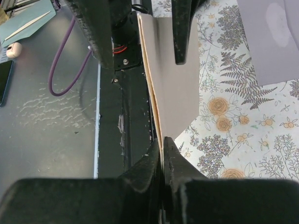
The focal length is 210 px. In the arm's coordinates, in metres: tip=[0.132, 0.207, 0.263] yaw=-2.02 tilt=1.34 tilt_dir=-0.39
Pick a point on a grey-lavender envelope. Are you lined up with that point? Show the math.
Grey-lavender envelope: pixel (284, 35)
Spot straight below the gripper: (202, 188)
Error right in the picture ≈ 0.190 m
Error up in the picture ≈ 0.283 m
Picture right, in the arm's axes = (cos(yaw), sin(yaw)) = (cos(-2.02), sin(-2.02)) = (-0.434, -0.901)
Picture up, in the arm's axes = (-sin(yaw), cos(yaw)) = (0.901, -0.434)
Move = error right × picture right + error up × picture up = 0.190 × (-0.434, -0.901) + 0.283 × (0.901, -0.434) = (0.173, -0.294) m
Goal = tip + move = (0.132, 0.207) + (0.173, -0.294) = (0.305, -0.087) m
Distance to move = √(0.173² + (-0.294)²) = 0.341 m
Lined up (within 0.02 m)? 0.341 ≥ 0.02, so no
